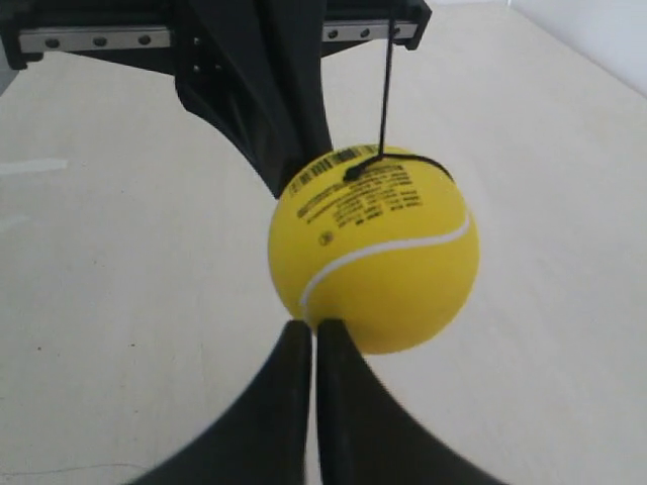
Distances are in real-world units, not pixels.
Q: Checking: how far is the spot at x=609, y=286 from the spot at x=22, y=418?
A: 0.349 m
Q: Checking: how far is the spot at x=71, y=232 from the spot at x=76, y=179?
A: 0.072 m
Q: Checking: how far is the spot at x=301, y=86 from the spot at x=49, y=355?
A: 0.234 m
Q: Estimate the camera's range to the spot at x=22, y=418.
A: 0.251 m
